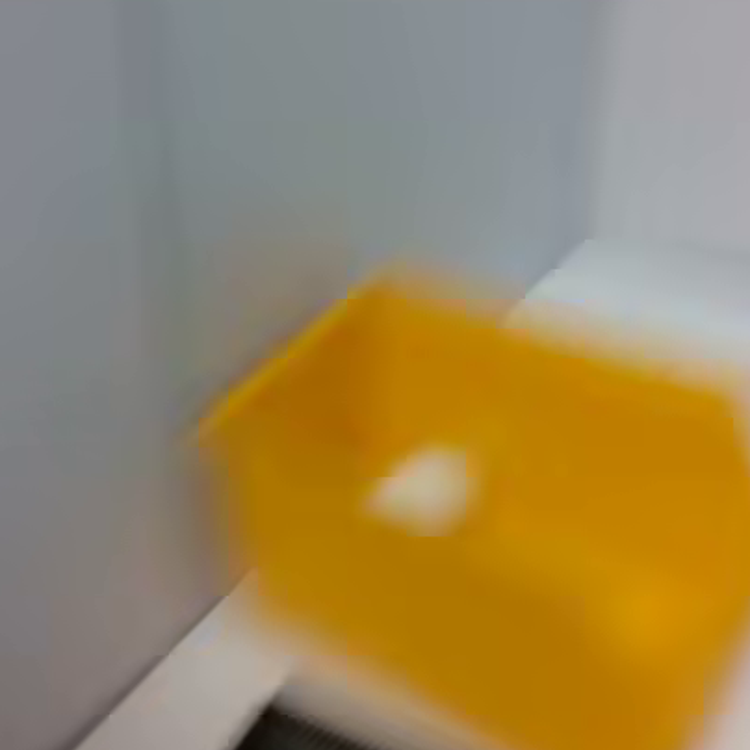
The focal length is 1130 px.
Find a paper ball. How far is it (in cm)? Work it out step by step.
Location: (431, 489)
Opposite edges: (394, 469), (464, 507)
Size in pixels = sqrt((464 - 394)^2 + (507 - 469)^2) = 80 px
Real size: about 4.1 cm
Depth = focal length * real size / size in pixels = 1130 * 4.1 / 80 = 57.9 cm
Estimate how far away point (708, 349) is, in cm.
66.2
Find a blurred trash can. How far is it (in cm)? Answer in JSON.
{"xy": [561, 624], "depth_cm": 40.9}
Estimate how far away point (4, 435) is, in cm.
40.4
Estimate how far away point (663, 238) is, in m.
0.744
